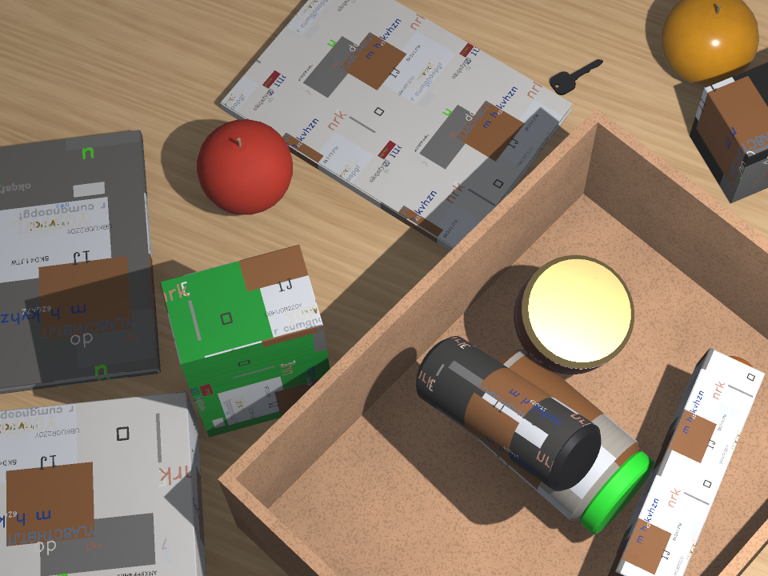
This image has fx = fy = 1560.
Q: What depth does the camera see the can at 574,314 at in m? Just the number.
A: 1.14
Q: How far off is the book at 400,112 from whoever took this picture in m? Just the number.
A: 1.31
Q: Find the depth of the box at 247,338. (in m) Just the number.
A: 1.07
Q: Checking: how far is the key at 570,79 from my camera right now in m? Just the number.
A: 1.33
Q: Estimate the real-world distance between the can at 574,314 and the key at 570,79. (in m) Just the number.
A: 0.28
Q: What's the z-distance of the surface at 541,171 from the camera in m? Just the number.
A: 1.16
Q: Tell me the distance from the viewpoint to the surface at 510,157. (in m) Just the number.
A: 1.29
